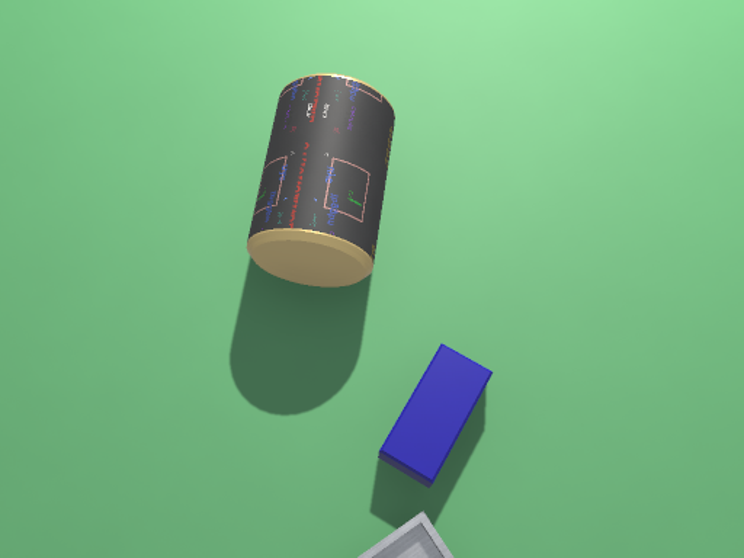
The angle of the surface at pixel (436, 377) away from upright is 90°.
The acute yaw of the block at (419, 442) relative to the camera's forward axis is 29°.
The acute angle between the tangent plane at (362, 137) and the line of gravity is 54°.
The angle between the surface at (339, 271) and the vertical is 0°.
